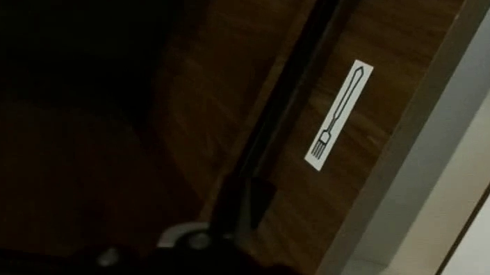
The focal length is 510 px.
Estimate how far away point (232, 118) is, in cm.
65.5
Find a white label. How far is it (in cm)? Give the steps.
Location: (359, 73)
Edges: (311, 165), (365, 63)
Size in pixels = sqrt((365 - 311)^2 + (165 - 63)^2) = 115 px
True size: about 7.4 cm
Depth = focal length * true size / size in pixels = 510 * 7.4 / 115 = 32.8 cm
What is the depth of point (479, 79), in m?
0.454
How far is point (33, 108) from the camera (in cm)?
66.3
